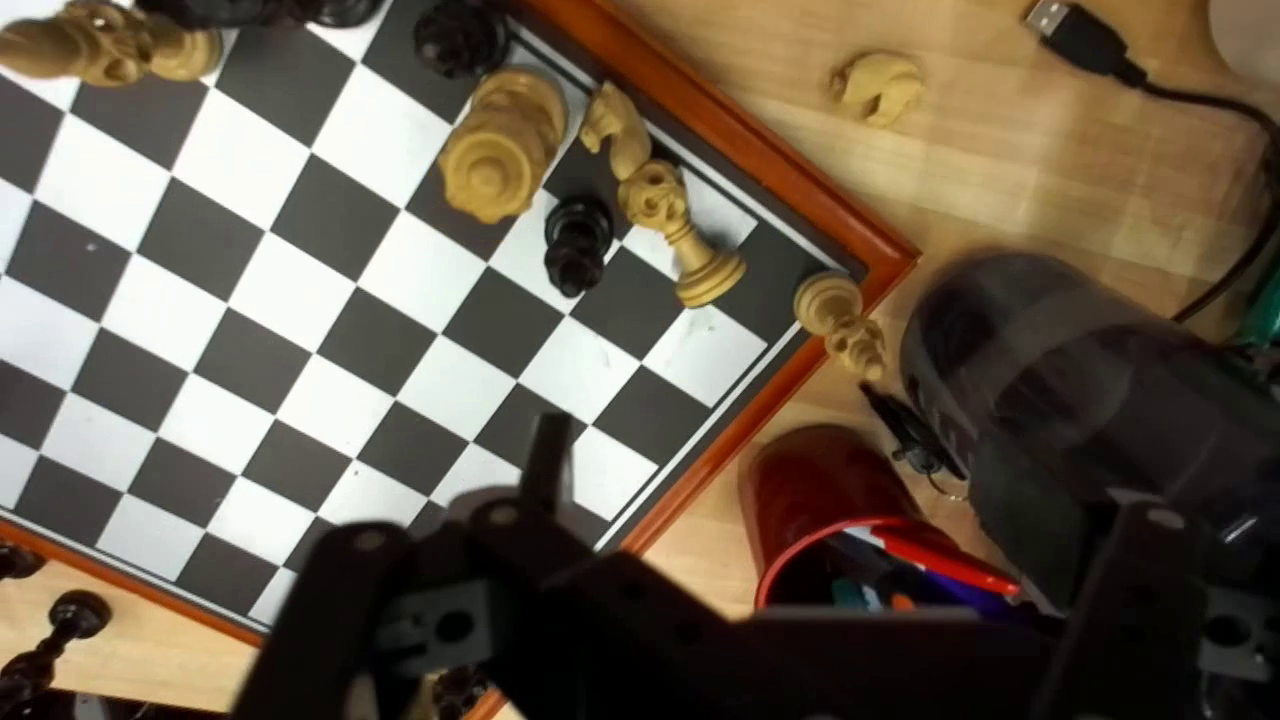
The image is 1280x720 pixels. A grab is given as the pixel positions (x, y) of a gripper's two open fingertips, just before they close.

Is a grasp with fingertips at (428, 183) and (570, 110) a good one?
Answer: Yes

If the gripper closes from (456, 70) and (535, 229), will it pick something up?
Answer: Yes

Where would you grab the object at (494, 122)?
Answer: [[428, 95], [569, 214]]

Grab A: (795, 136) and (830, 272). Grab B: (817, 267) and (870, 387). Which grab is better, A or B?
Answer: B

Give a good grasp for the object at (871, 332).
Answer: [[846, 269], [847, 387]]

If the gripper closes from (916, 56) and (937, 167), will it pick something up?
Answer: No

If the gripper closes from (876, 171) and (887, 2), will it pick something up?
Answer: Yes

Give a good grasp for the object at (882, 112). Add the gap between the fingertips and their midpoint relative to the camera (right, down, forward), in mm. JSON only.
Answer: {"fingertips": [[865, 152], [881, 25]], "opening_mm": 48, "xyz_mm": [92, -108, 292]}

